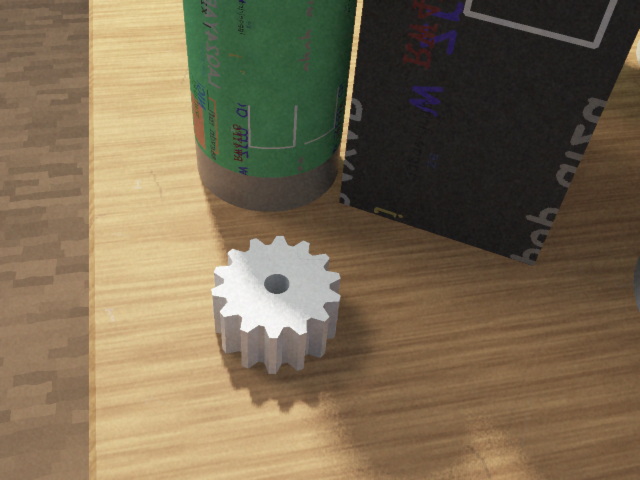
Planning a pinch grasp: is the gear at (275, 316) narrower than the 3 in finger gap?

yes

So how far away from us is the gear at (275, 316) in this picture?

around 7.0 in

